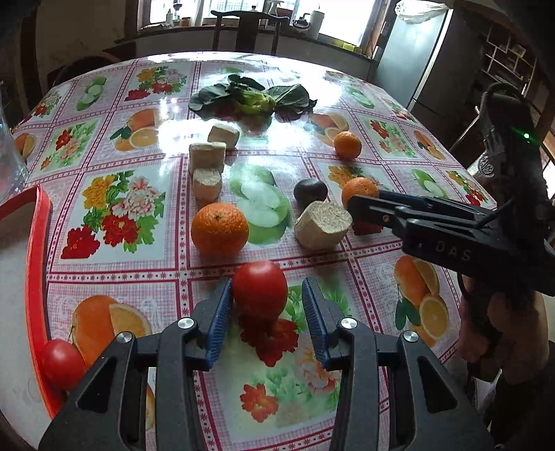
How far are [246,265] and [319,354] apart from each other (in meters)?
0.060

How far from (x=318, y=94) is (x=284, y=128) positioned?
0.459ft

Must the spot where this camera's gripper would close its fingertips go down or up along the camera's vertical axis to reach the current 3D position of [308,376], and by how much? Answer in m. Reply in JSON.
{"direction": "down", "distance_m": 0.055}

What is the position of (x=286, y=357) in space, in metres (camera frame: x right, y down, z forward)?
(0.011, 0.077, 0.110)

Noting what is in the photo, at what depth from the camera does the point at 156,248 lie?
5.27 inches

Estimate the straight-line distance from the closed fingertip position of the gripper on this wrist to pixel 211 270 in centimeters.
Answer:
3.7

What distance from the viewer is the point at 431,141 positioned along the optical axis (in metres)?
0.340

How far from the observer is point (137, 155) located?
182 mm

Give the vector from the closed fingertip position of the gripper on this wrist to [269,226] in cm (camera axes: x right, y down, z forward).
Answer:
(0.2, -3.6, 3.2)

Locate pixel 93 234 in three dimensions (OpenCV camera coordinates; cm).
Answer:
(-13.6, 0.5, 12.7)

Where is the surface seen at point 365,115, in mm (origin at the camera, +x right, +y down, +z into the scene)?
(174, -199, 312)

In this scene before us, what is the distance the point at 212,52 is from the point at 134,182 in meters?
0.334

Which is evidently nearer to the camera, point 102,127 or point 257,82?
point 102,127

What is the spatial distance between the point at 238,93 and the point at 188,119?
7.4cm

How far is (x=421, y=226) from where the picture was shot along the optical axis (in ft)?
0.286

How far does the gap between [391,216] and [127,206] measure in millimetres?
197

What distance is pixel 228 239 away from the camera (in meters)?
0.122

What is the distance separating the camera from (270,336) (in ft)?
0.381

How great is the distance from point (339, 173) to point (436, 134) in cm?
152.4

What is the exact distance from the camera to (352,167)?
232 mm

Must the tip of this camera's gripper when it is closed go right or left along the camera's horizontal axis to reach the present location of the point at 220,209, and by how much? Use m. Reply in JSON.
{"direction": "left", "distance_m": 0.027}

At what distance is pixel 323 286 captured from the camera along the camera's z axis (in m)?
0.141

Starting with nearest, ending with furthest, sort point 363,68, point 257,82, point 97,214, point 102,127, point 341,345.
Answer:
point 341,345 → point 97,214 → point 102,127 → point 257,82 → point 363,68

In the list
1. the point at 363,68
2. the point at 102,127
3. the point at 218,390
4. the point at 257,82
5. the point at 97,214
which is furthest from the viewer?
the point at 363,68

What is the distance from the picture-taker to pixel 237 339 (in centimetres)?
11.2

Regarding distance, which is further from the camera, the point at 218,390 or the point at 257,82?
the point at 257,82

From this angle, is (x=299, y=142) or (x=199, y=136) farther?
(x=299, y=142)
